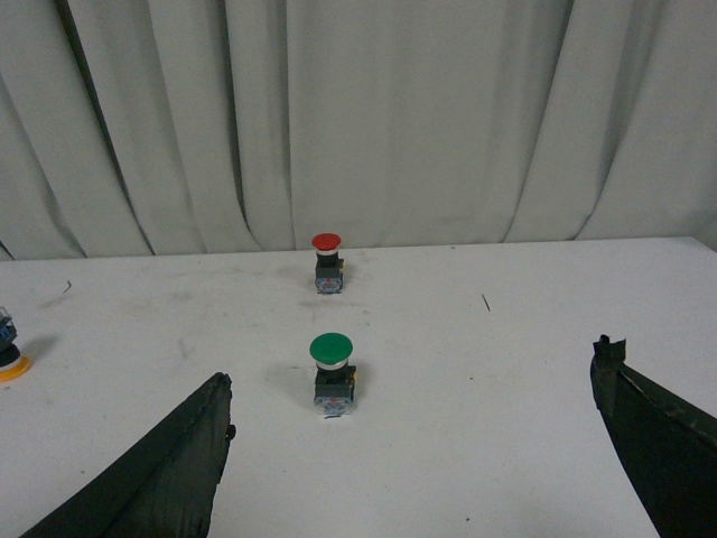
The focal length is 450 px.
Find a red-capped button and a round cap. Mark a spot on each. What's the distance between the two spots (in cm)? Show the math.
Red-capped button: pixel (325, 241), depth ≈ 58.6 cm
Round cap: pixel (332, 348), depth ≈ 40.0 cm
Offset in the image plane ≈ 11.1 cm
Depth offset = 58.6 - 40.0 = 18.6 cm
Distance = √(offset in the image plane² + depth offset²) = √(11.1² + 18.6²) = 21.7 cm
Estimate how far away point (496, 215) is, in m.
0.695
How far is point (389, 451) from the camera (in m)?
0.395
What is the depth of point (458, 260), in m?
0.685
